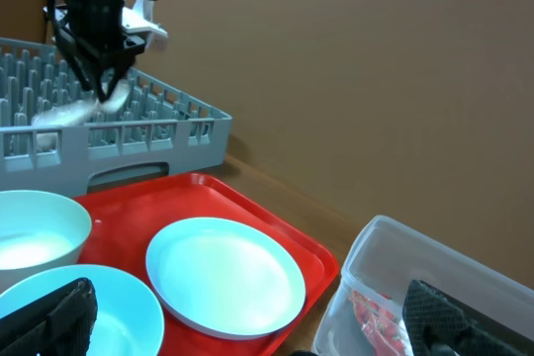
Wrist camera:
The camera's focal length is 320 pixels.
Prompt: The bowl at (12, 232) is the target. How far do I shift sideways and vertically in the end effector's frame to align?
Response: 0.250m to the left; 0.120m down

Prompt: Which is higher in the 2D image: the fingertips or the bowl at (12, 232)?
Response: the bowl at (12, 232)

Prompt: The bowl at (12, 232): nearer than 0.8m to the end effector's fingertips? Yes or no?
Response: yes

